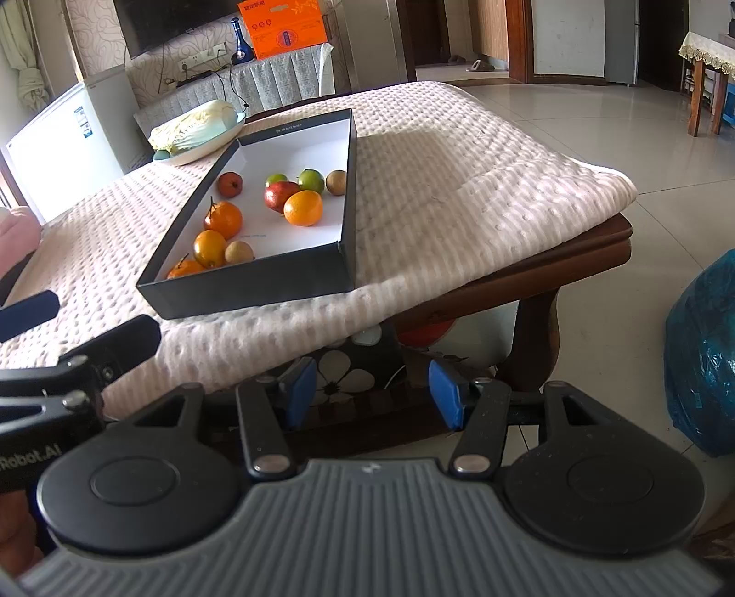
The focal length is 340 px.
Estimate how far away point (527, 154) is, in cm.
33.4
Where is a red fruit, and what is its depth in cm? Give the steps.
Position in the image: (279, 191)
Edges: (269, 208), (288, 181)
Span in pixels = √((288 − 269)² + (208 − 181)²) = 33 px
Real span ≈ 3.1 cm
Depth = focal length × real span ÷ span in pixels = 340 × 3.1 ÷ 33 = 31.9 cm
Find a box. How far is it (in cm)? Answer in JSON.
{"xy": [279, 25], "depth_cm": 134.0}
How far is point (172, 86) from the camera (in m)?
1.712
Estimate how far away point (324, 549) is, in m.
0.037
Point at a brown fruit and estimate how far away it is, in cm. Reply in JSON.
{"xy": [238, 251], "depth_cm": 25.6}
